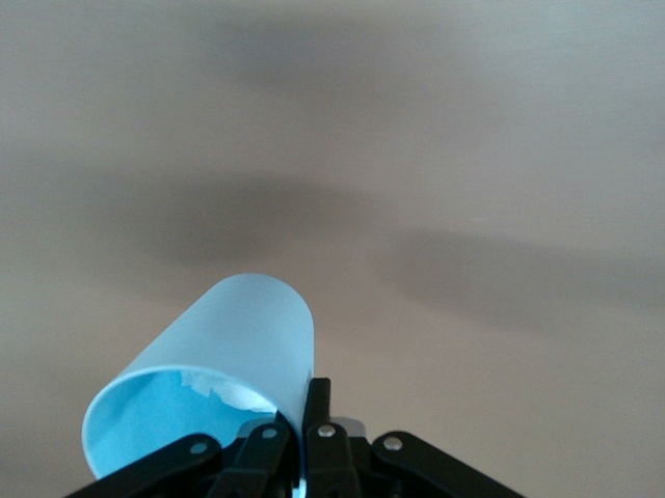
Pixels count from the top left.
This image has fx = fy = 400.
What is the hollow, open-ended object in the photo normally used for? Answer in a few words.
Holding drinks

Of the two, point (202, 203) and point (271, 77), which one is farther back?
point (202, 203)

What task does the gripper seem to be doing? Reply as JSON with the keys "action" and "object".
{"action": "gripping", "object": "light blue cup"}

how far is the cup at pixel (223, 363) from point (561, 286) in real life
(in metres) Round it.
~0.26 m

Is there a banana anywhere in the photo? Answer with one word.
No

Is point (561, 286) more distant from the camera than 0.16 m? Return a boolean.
true

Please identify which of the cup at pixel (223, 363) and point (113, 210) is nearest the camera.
the cup at pixel (223, 363)

